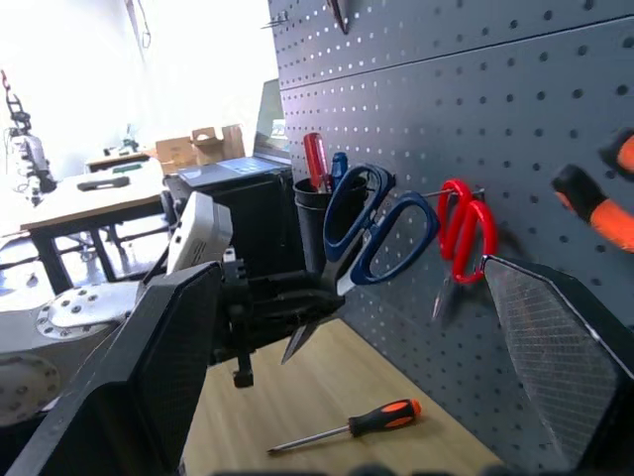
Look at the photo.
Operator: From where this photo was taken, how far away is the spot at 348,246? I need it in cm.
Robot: approximately 32.2 centimetres
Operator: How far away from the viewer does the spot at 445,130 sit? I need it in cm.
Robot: approximately 34.7 centimetres
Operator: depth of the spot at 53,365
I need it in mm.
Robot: approximately 254 millimetres
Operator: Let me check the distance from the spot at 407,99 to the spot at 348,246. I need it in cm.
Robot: approximately 16.9 centimetres
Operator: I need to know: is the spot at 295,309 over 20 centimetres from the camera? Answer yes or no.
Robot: yes
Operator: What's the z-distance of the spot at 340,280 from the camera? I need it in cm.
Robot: approximately 32.5 centimetres
